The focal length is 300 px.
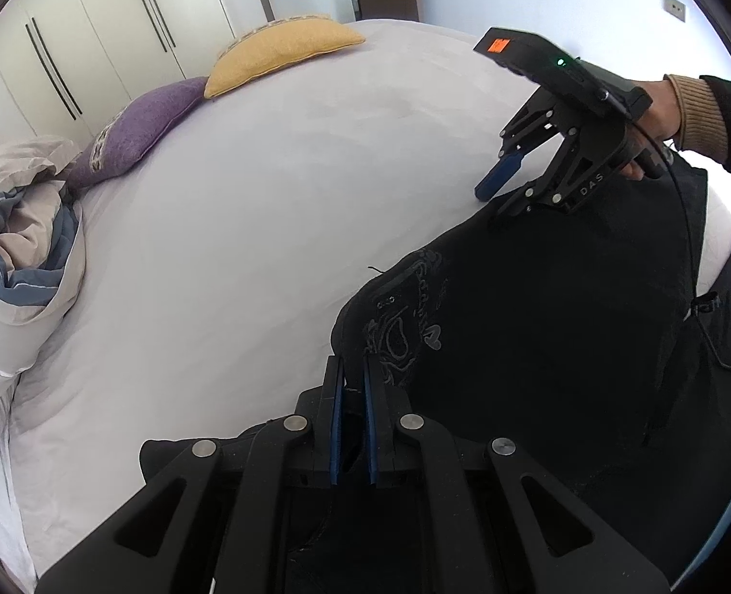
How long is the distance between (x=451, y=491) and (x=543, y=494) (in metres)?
0.02

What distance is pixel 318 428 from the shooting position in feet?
0.25

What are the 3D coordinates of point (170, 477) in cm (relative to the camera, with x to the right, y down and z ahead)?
(-4.4, 4.2, 4.8)

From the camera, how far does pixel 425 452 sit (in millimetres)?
63

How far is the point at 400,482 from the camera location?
0.06m

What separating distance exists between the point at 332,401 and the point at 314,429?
0.040ft

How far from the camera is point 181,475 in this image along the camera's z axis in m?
0.05

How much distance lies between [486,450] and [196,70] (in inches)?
86.03

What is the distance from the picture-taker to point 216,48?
1.19 m

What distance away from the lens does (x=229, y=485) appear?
0.190ft

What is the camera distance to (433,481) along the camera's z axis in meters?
0.05

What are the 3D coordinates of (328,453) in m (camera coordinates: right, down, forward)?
(-0.009, 0.039, 0.066)

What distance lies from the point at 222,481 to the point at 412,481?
47mm

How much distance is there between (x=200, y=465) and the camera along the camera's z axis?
54mm

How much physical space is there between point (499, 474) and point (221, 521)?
2.60 inches

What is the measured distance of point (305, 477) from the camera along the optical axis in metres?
0.06

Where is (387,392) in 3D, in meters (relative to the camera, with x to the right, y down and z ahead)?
(0.007, 0.030, 0.091)
